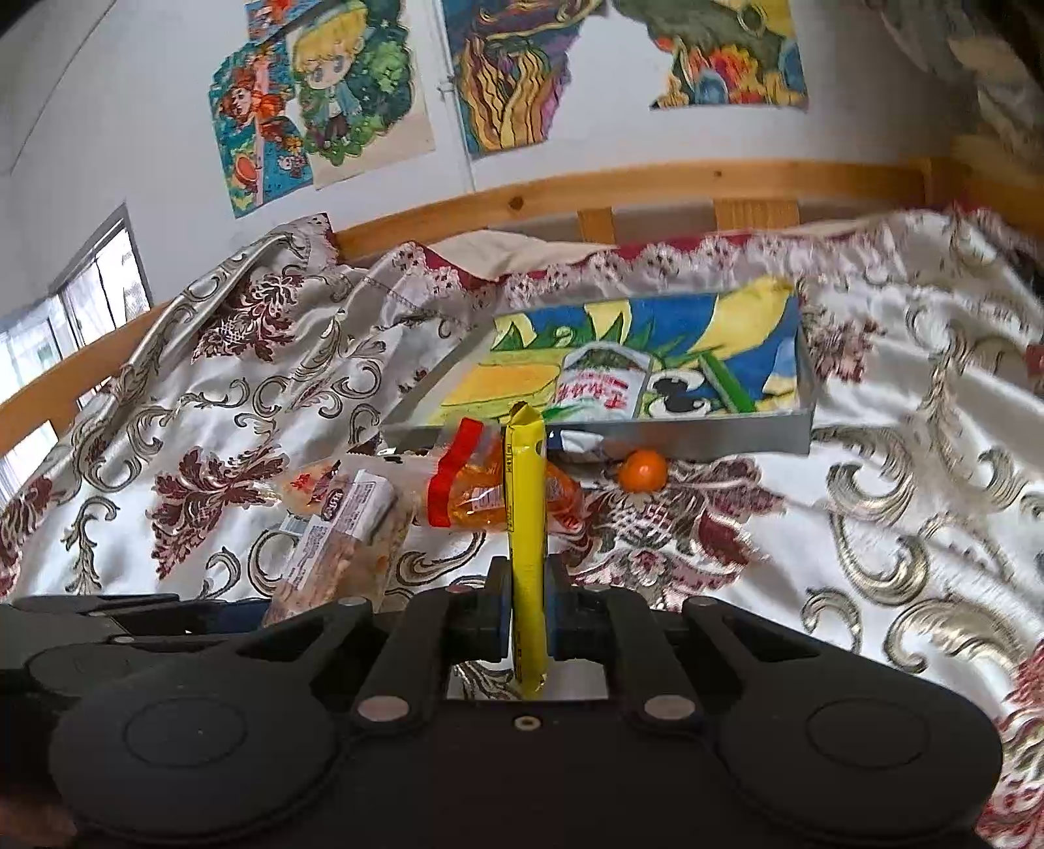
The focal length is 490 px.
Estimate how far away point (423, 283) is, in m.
0.59
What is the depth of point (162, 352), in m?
0.47
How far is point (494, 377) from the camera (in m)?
0.52
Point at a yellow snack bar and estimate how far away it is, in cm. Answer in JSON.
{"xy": [527, 523], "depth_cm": 13.0}
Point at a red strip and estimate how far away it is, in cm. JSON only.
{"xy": [444, 486], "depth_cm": 27.1}
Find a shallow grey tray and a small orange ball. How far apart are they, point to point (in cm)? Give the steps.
Shallow grey tray: at (686, 439), depth ≈ 30.6 cm
Small orange ball: at (643, 471), depth ≈ 30.6 cm
Gap in the image plane ≈ 3.5 cm
Depth gap = 30.6 − 30.6 = 0.0 cm
Total distance = √(gap in the image plane² + depth gap²) = √(3.5² + 0.0²) = 3.5 cm
